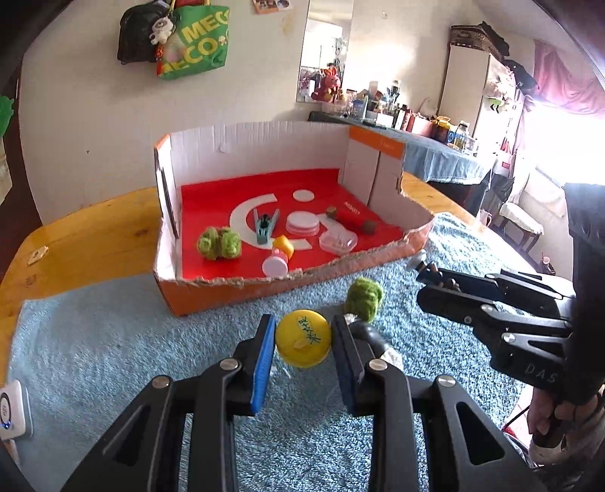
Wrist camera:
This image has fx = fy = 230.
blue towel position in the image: <114, 341>
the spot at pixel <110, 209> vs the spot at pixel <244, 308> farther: the spot at pixel <110, 209>
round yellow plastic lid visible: yes
